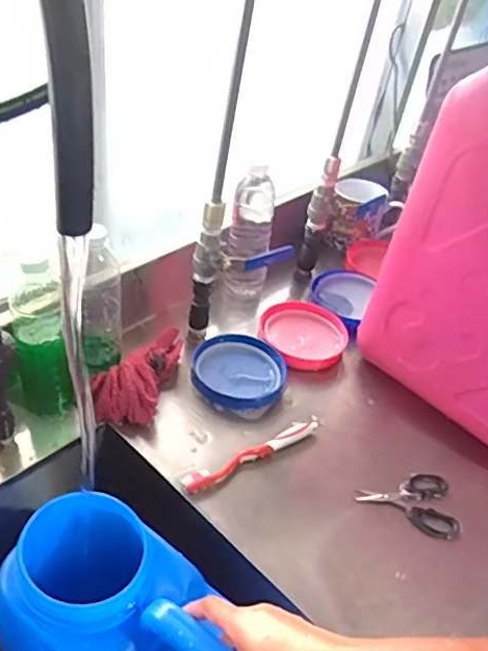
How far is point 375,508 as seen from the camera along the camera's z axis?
2.154 ft

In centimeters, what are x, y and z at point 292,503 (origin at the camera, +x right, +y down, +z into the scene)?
(5.1, 19.3, 63.7)

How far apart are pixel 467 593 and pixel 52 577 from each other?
0.402m

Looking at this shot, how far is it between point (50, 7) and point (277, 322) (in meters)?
0.635

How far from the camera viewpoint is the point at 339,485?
26.53 inches

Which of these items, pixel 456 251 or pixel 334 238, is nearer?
pixel 456 251

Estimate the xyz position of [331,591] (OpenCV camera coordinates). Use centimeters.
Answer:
(8.3, 25.8, 57.3)

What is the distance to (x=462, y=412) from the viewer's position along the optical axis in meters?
0.736

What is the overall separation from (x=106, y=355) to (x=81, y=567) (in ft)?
0.917

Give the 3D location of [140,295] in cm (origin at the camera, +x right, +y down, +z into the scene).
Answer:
(-14.2, -3.9, 79.5)

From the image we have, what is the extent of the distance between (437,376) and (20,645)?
533mm

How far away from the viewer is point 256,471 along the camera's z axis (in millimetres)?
660

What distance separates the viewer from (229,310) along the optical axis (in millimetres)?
929

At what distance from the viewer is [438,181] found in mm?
648

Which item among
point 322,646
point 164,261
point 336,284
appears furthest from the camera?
point 336,284

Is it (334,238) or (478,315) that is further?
(334,238)

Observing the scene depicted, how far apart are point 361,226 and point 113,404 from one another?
537 mm

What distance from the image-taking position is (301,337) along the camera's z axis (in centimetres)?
84.6

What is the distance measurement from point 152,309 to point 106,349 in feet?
0.487

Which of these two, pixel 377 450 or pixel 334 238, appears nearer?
pixel 377 450

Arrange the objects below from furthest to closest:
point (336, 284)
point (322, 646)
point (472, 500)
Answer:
point (336, 284), point (472, 500), point (322, 646)

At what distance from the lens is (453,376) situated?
0.711 metres

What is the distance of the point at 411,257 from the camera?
2.311 ft
